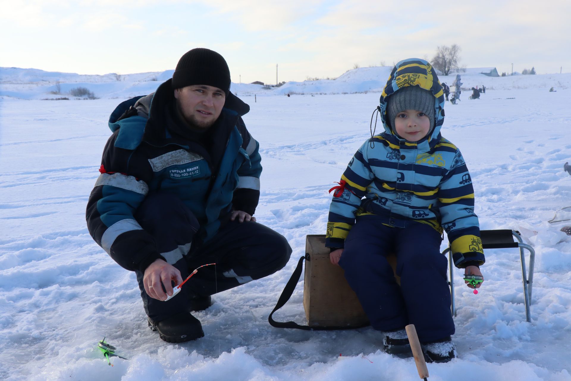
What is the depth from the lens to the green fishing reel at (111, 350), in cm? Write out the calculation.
Opposite edges: (103, 336), (126, 359)
Actual span across the view ≈ 14.2 cm
Apparent span = √((126 - 103)² + (359 - 336)²) = 33 px
Focal length ≈ 420 px
Depth = focal length · actual span / apparent span = 420 · 14.2 / 33 = 180.7 cm
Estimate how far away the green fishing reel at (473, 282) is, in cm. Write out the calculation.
Opposite edges: (463, 279), (483, 279)
Actual span across the view ≈ 8.7 cm
Apparent span = 483 - 463 = 20 px
Depth = focal length · actual span / apparent span = 420 · 8.7 / 20 = 182.7 cm
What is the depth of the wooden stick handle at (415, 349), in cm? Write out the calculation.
Opposite edges: (408, 324), (425, 380)
Actual span across the view ≈ 16.6 cm
Apparent span = √((425 - 408)² + (380 - 324)²) = 59 px
Depth = focal length · actual span / apparent span = 420 · 16.6 / 59 = 118.2 cm
